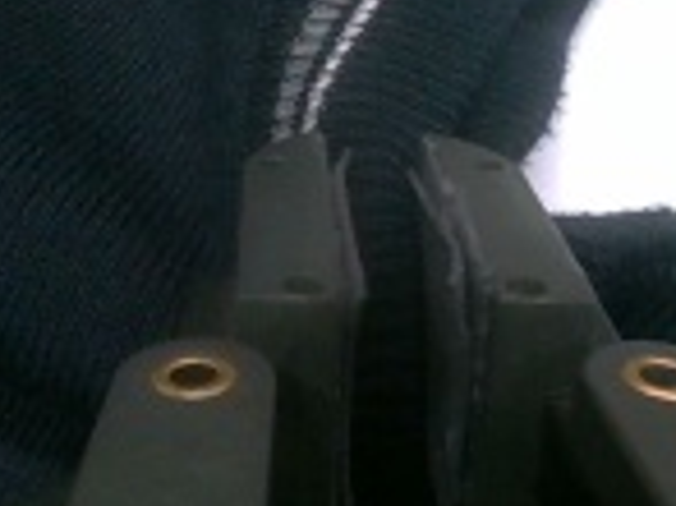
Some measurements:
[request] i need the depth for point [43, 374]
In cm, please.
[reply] It's 9.8 cm away.
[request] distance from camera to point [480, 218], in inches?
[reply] 3.5 in, roughly.
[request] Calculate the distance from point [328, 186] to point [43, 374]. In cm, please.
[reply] Around 3.4 cm.
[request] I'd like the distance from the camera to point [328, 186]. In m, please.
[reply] Somewhere near 0.096 m.
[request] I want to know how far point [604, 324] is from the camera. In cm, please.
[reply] The depth is 7.8 cm.
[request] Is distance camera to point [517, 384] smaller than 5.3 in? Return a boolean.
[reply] true
